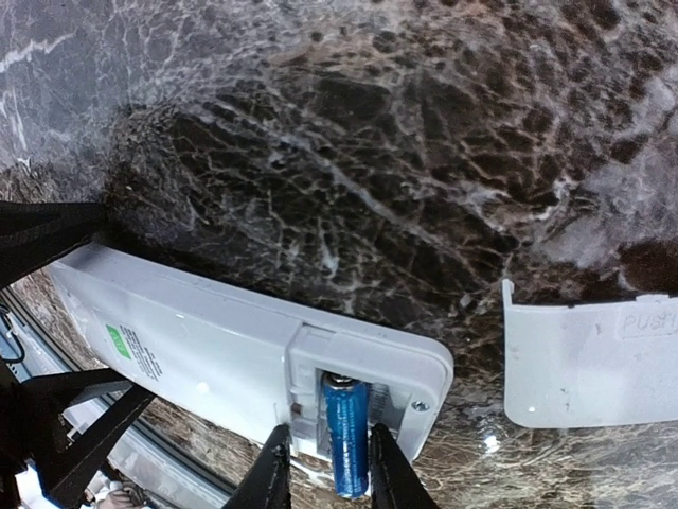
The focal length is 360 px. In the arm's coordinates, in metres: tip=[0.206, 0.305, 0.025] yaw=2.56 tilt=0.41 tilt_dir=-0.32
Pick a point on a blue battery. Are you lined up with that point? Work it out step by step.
Blue battery: at (344, 392)
Going straight down, the gripper lands at: (330, 439)
Gap right in the picture ≈ 0.004 m
Gap up in the picture ≈ 0.027 m
Picture right, in the arm's axes = (cos(yaw), sin(yaw)) = (cos(2.56), sin(2.56)) = (-0.836, 0.549)
Picture up, in the arm's axes = (-sin(yaw), cos(yaw)) = (-0.549, -0.836)
Move = gap right × picture right + gap up × picture up = 0.004 × (-0.836, 0.549) + 0.027 × (-0.549, -0.836) = (-0.018, -0.020) m
Goal = tip + move = (0.206, 0.305) + (-0.018, -0.020) = (0.188, 0.285) m
Length of the move = √((-0.018)² + (-0.020)²) = 0.027 m
Lined up (within 0.02 m)? 0.027 ≥ 0.02, so no
